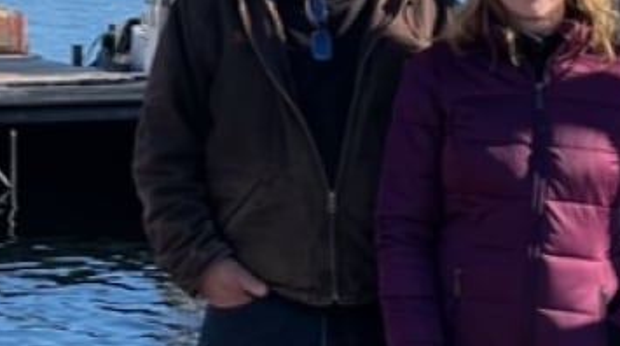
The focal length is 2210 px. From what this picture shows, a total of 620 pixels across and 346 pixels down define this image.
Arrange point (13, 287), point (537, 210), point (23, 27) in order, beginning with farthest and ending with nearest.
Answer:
1. point (23, 27)
2. point (13, 287)
3. point (537, 210)

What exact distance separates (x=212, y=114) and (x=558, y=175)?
81 centimetres

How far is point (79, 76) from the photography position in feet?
71.3

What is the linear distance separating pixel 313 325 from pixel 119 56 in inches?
866

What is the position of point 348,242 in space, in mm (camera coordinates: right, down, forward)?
(72, 129, 4143)

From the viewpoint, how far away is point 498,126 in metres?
3.72

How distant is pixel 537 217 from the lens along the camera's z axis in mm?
3686

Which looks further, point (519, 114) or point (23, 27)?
point (23, 27)

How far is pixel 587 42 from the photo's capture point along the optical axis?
3767 millimetres

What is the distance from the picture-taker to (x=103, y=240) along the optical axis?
62.4 ft

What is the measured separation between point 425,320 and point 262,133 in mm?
605

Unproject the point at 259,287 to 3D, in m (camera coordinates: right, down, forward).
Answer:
(-0.10, 0.22, 4.18)

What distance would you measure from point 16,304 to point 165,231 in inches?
457

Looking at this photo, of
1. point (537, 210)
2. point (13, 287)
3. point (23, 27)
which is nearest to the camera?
point (537, 210)

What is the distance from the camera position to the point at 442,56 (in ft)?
12.5

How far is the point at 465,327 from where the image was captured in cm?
372

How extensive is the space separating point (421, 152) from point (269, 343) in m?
0.64

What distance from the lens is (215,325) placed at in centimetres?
428

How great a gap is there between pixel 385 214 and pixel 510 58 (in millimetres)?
341

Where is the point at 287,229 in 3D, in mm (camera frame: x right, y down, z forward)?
(-43, 107, 4162)

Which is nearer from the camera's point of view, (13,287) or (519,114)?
(519,114)

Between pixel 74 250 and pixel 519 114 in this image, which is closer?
pixel 519 114

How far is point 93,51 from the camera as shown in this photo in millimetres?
36600
